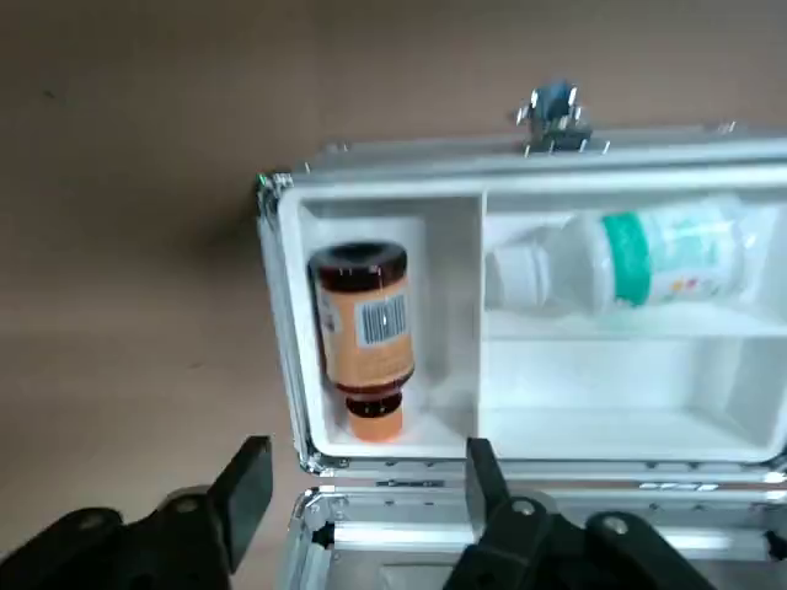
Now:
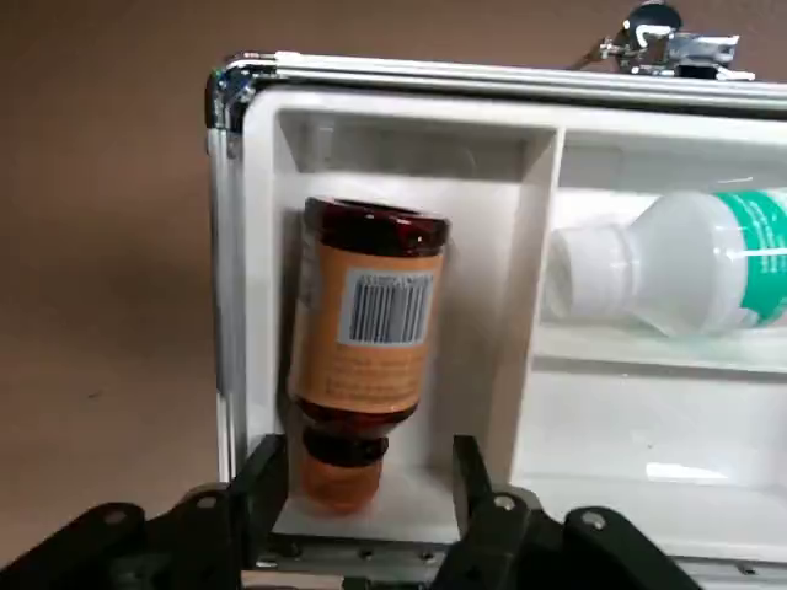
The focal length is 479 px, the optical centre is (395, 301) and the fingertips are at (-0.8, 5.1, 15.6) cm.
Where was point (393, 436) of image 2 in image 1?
[404, 389]
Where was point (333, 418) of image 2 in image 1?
[364, 391]
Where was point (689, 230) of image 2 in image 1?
[579, 249]
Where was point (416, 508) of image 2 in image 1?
[426, 434]
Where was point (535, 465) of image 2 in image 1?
[506, 401]
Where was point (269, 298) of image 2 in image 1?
[306, 308]
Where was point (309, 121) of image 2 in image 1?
[319, 201]
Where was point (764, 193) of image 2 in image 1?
[633, 215]
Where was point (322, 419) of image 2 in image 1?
[356, 393]
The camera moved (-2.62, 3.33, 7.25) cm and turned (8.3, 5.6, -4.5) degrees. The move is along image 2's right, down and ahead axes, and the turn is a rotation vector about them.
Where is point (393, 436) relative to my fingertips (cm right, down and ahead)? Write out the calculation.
Match in image 1: (404, 389)
Lens distortion: small
Corrected for the turn = (404, 389) rotated by (-8.3, -5.6, 4.5) degrees = (346, 462)
Shift in x = 346 - 393 = -47 px
Pixels from centre = 346 - 395 = -49 px
Depth = (focal length * move right - pixels from centre * move ahead) / shift = (479 * (-2.62) - (-49) * 7.25) / (-47) = (-1254.98 - (-355.25)) / (-47) = -899.73 / (-47) = 19.1 cm
Right of the camera = (x - centre x) * depth / focal length = (393 - 395) * 19.1 / 479 = -0.1 cm
Down from the camera = (y - centre y) * depth / focal length = (436 - 301) * 19.1 / 479 = 5.4 cm
From the fingertips = (right, down, depth) - fingertips = (-0.1, 5.4, 19.1) - (-0.8, 5.1, 15.6) = (0.7, 0.3, 3.5) cm
Would closing now pinch that exact spot? no
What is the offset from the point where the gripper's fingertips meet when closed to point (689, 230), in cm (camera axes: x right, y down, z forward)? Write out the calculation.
Match in image 1: (579, 249)
Lens distortion: small
Corrected for the turn = (579, 249) rotated by (-8.3, -5.6, 4.5) degrees = (527, 331)
Shift in x = 527 - 689 = -162 px
Pixels from centre = 527 - 395 = 132 px
Depth = (focal length * move right - pixels from centre * move ahead) / shift = (479 * (-2.62) - 132 * 7.25) / (-162) = (-1254.98 - 957) / (-162) = -2211.98 / (-162) = 13.7 cm
Right of the camera = (x - centre x) * depth / focal length = (689 - 395) * 13.7 / 479 = 8.4 cm
Down from the camera = (y - centre y) * depth / focal length = (230 - 301) * 13.7 / 479 = -2.0 cm
From the fingertips = (right, down, depth) - fingertips = (8.4, -2.0, 13.7) - (-0.8, 5.1, 15.6) = (9.2, -7.1, -1.9) cm
Would closing now pinch that exact spot? no
